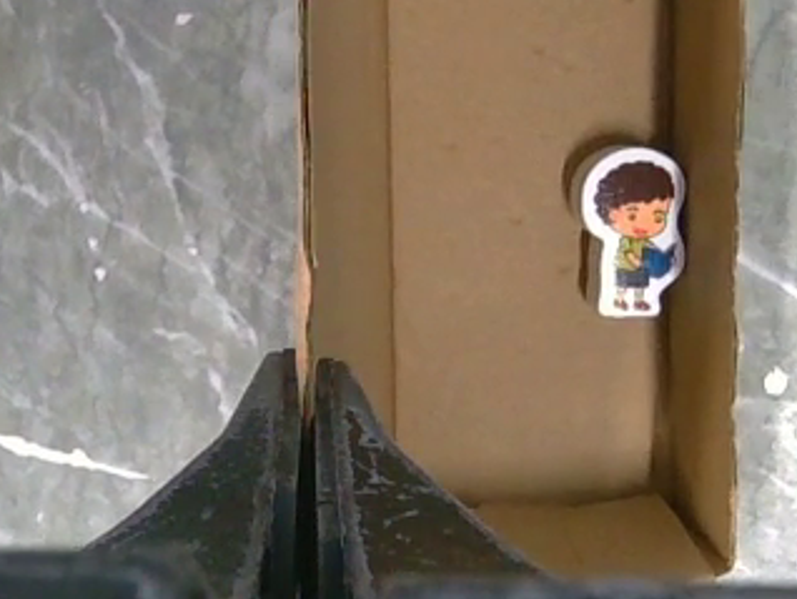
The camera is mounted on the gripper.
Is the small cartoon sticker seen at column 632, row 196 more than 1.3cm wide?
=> Yes
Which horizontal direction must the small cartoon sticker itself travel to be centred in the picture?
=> Left
